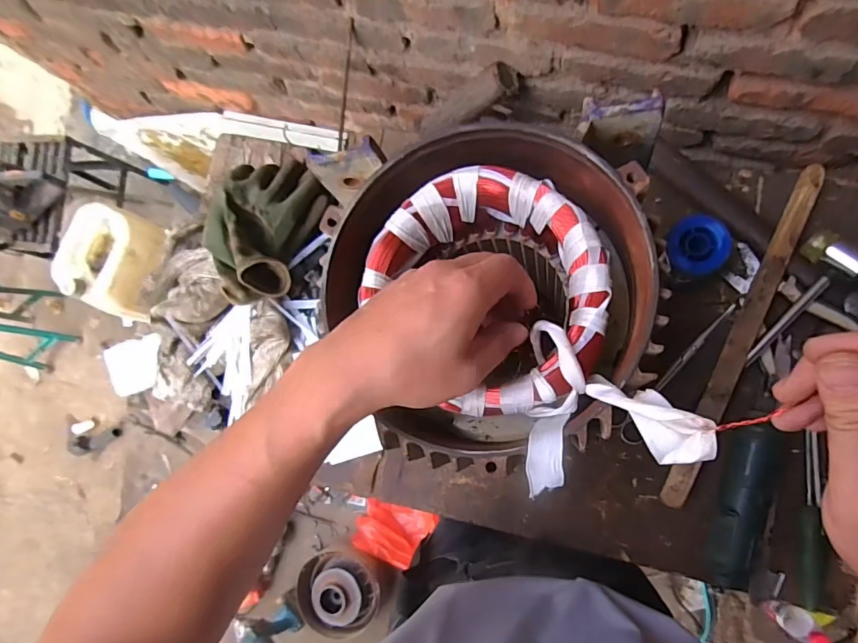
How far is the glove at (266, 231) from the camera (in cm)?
57.6
